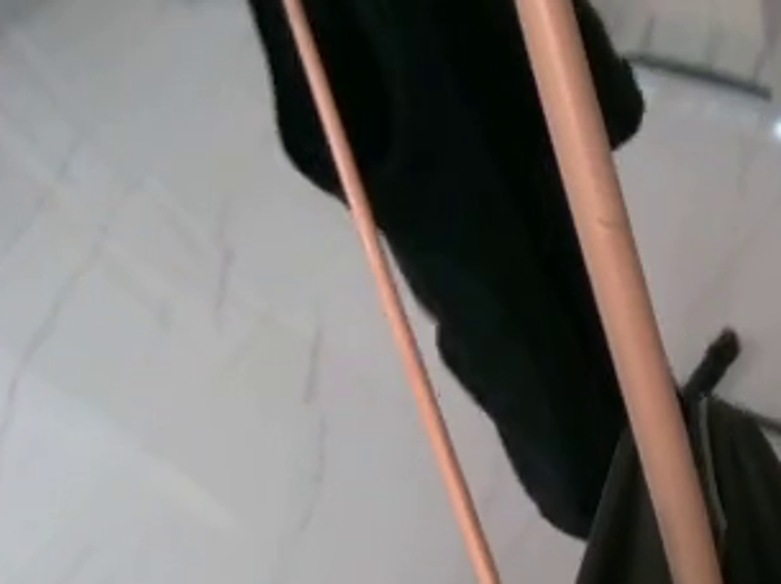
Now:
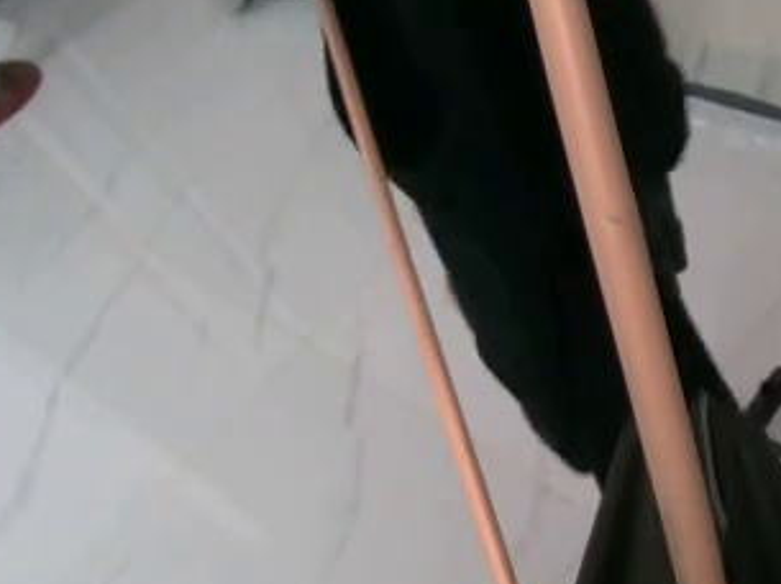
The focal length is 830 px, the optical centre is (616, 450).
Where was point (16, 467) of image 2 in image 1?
out of view
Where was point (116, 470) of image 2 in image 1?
[81, 452]
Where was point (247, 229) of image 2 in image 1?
[203, 210]
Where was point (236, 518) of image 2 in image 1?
[202, 495]
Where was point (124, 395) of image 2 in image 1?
[86, 379]
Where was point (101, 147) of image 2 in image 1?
[52, 132]
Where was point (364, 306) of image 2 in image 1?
[323, 283]
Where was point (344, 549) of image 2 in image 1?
[309, 520]
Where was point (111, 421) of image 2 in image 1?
[74, 405]
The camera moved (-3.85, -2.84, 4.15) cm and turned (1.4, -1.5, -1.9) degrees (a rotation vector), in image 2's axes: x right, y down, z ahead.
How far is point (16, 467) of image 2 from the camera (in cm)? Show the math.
Match in image 1: out of view, so can't triangulate
Depth ≈ 166.7 cm
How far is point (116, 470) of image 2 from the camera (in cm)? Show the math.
Match in image 1: (81, 452)
Lens distortion: small
With the camera's turn undone = (81, 452) rotated by (-1.4, 1.5, 1.9) degrees = (111, 455)
Parallax in y = 455 - 470 = -15 px
Pixels from centre = 455 - 450 = 5 px
Depth = (focal length × move down - pixels from centre × move ahead) / parallax = (830 × (-2.84) - 5 × 4.15) / (-15) = (-2357.2 - 20.75) / (-15) = -2377.95 / (-15) = 158.5 cm
